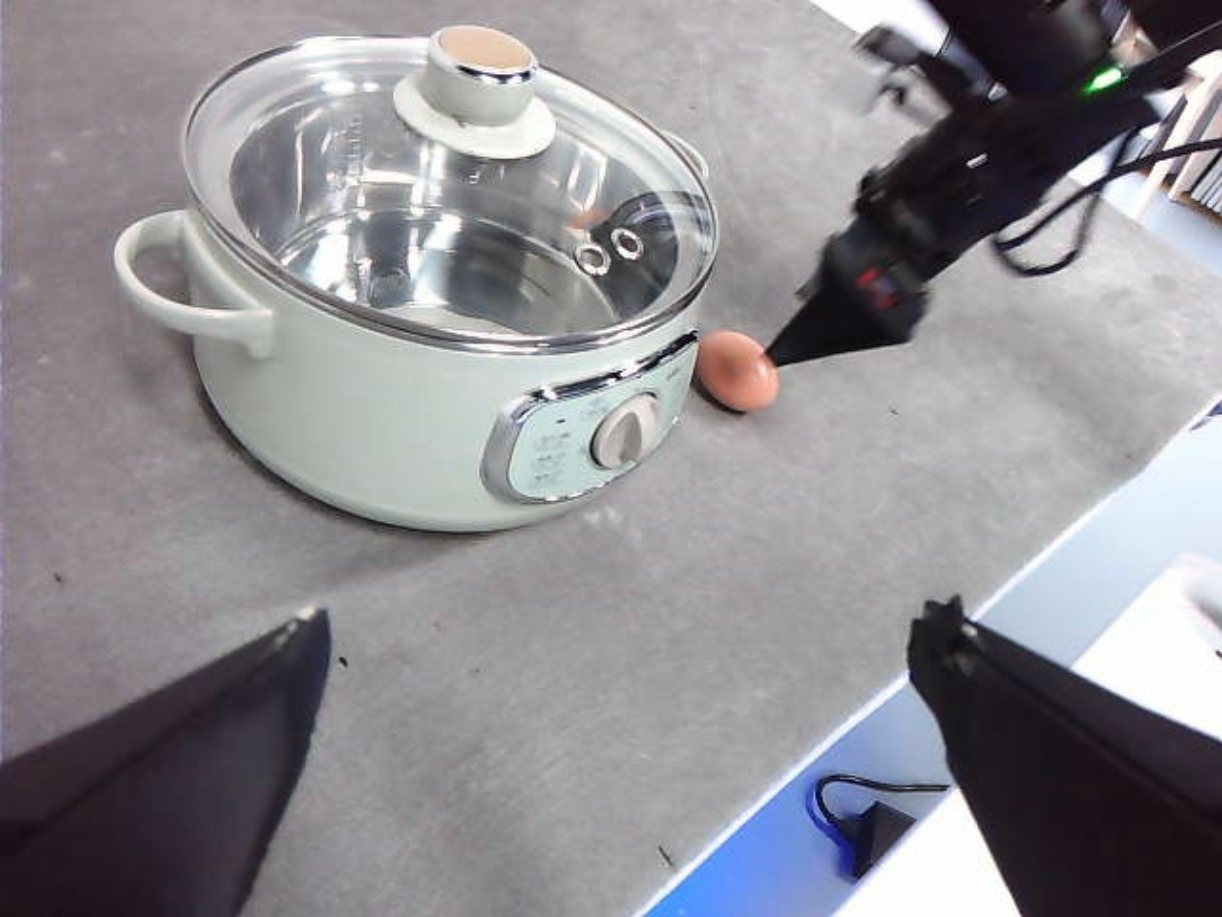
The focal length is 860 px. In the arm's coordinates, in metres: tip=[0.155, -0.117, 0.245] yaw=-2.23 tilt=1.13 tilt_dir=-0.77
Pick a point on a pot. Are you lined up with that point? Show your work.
Pot: at (447, 253)
Spot straight below the gripper: below the picture
Gap right in the picture ≈ -0.062 m
Gap up in the picture ≈ 0.356 m
Picture right, in the arm's axes = (cos(yaw), sin(yaw)) = (cos(-2.23), sin(-2.23)) = (-0.612, -0.790)
Picture up, in the arm's axes = (-sin(yaw), cos(yaw)) = (0.790, -0.612)
Move = gap right × picture right + gap up × picture up = -0.062 × (-0.612, -0.790) + 0.356 × (0.790, -0.612) = (0.319, -0.169) m
Target = tip + move = (0.155, -0.117) + (0.319, -0.169) = (0.474, -0.286) m
Distance to move = √(0.319² + (-0.169)²) = 0.361 m
Lined up (within 0.02 m)? 0.361 ≥ 0.02, so no
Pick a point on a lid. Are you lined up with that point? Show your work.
Lid: at (493, 234)
Spot straight below the gripper: below the picture
Gap right in the picture ≈ -0.038 m
Gap up in the picture ≈ 0.350 m
Picture right, in the arm's axes = (cos(yaw), sin(yaw)) = (cos(-2.23), sin(-2.23)) = (-0.612, -0.790)
Picture up, in the arm's axes = (-sin(yaw), cos(yaw)) = (0.790, -0.612)
Move = gap right × picture right + gap up × picture up = -0.038 × (-0.612, -0.790) + 0.350 × (0.790, -0.612) = (0.300, -0.184) m
Target = tip + move = (0.155, -0.117) + (0.300, -0.184) = (0.455, -0.301) m
Distance to move = √(0.300² + (-0.184)²) = 0.352 m
Lined up (within 0.02 m)? 0.352 ≥ 0.02, so no
